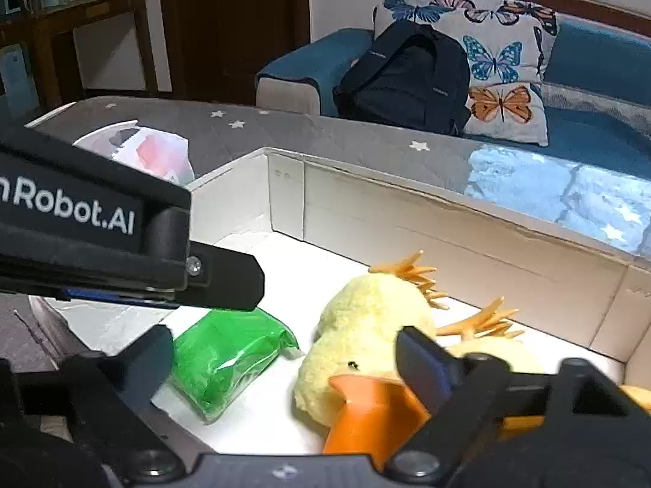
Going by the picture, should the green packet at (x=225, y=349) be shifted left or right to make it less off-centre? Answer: Right.
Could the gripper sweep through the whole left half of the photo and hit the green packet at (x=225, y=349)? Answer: Yes.
